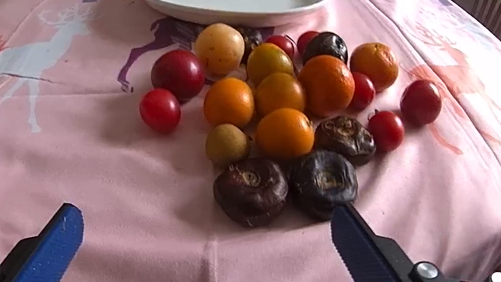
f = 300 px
Which direction should the pale yellow fruit @ (220, 43) be pushed, away from the camera or toward the camera, so it ends up the same distance from the lens as the dark fruit @ (250, 190)?
A) away from the camera B) toward the camera
B) toward the camera
Suppose a radar at the camera lens pinged once. Would the echo off the dark fruit @ (250, 190) arrive after the echo off the pale yellow fruit @ (220, 43)?
A) yes B) no
B) no
